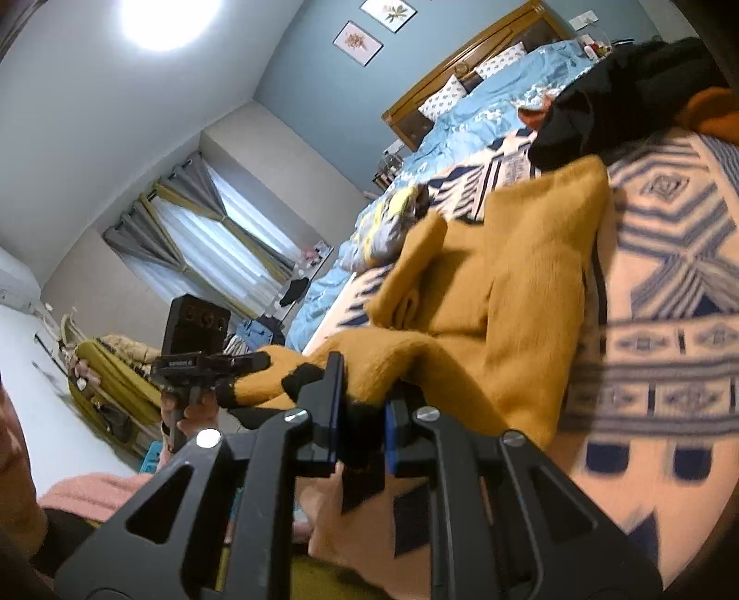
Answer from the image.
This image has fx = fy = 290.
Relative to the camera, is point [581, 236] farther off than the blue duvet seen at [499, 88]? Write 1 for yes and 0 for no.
0
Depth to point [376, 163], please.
About 2.809 metres
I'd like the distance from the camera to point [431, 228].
About 0.343 metres
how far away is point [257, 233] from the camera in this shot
About 2.871 metres
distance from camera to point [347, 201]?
About 3.103 metres
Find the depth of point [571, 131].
About 0.257 metres
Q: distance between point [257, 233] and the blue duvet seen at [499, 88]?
About 2.596 metres
